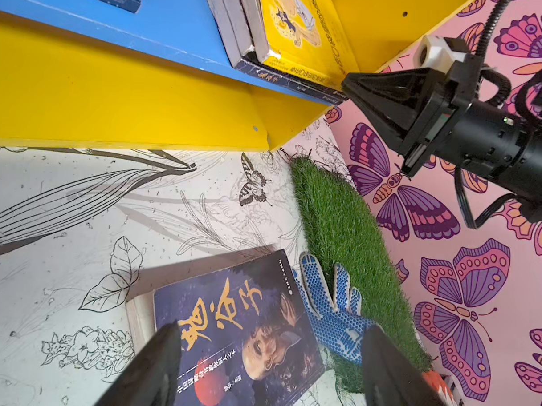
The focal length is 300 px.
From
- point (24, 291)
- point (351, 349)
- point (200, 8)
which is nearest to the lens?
point (24, 291)

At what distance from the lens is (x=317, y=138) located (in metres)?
0.68

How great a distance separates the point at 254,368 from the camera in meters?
0.32

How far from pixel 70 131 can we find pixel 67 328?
160 millimetres

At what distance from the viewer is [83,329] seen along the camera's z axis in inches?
9.46

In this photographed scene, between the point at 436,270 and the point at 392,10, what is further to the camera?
the point at 436,270

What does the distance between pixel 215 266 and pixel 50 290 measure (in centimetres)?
15.5

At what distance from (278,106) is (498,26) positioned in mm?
492

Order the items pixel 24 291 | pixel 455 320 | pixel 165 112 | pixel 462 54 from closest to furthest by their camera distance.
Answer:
pixel 24 291, pixel 462 54, pixel 165 112, pixel 455 320

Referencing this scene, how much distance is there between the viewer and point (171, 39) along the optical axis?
21.9 centimetres

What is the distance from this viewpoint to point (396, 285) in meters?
0.61

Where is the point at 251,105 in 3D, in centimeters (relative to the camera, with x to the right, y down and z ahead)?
(-3.5, -16.2, 51.4)

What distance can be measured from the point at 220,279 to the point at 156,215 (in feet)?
0.30

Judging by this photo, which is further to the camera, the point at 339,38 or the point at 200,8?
the point at 339,38

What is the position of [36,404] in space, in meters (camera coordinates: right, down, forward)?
(-0.153, 0.122, 0.208)

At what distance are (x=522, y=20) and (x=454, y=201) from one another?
354mm

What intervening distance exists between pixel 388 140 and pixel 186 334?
0.25 m

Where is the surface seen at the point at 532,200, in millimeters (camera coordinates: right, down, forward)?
(228, -3, 262)

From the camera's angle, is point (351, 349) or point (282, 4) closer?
point (282, 4)

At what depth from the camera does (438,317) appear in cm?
67.7

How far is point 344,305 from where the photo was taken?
0.43 m

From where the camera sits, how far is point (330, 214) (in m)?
0.53

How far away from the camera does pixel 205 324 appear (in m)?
0.29
